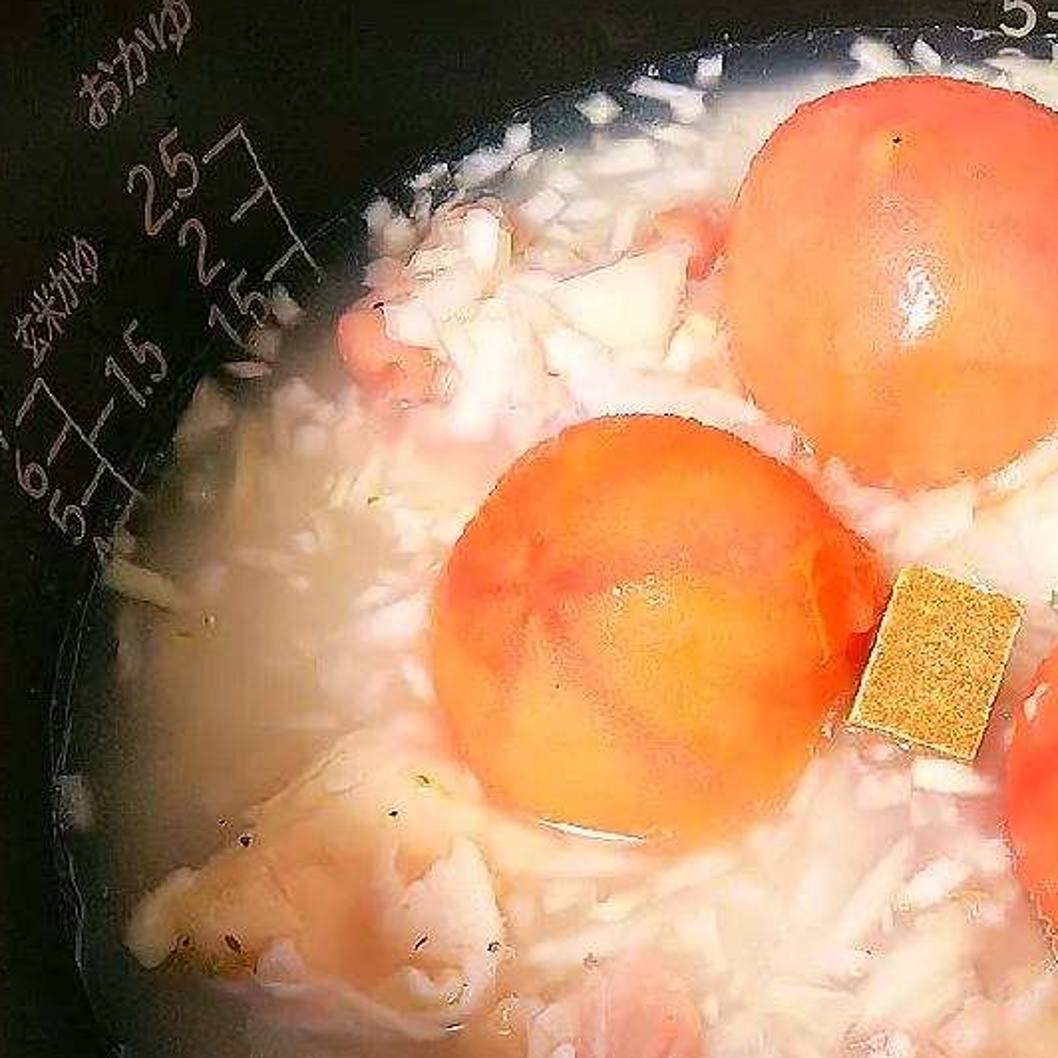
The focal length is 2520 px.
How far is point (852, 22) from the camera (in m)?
0.379
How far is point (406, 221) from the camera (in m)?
0.369
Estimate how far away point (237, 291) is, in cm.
35.5
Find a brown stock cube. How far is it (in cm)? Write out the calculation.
Position in the image: (939, 663)
Endpoints: (907, 744), (965, 581)
Size in pixels = √((965 - 907)² + (744 - 581)²) = 173 px
Actual size ≈ 2.2 cm
Distance = focal length × actual size / size in pixels = 2520 × 2.2 / 173 = 32.0 cm
